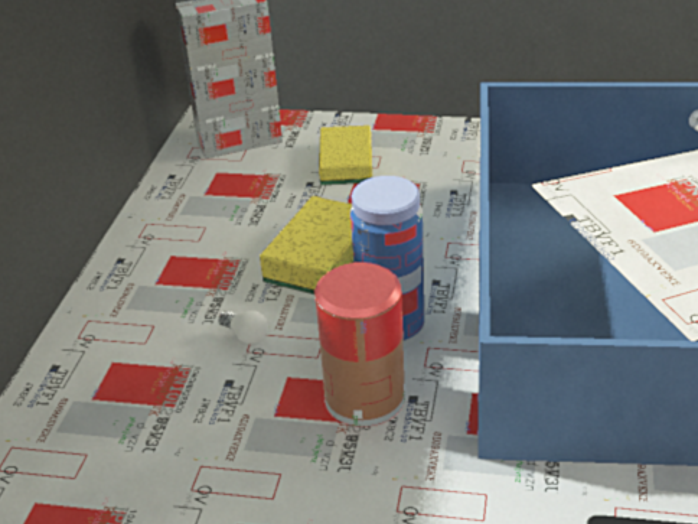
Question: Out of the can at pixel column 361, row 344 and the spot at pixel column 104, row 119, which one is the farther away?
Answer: spot at pixel column 104, row 119

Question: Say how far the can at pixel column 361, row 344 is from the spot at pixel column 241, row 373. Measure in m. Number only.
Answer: 0.160

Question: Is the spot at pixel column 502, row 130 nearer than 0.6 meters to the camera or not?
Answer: No

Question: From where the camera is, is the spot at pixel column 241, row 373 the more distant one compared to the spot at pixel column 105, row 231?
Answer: No

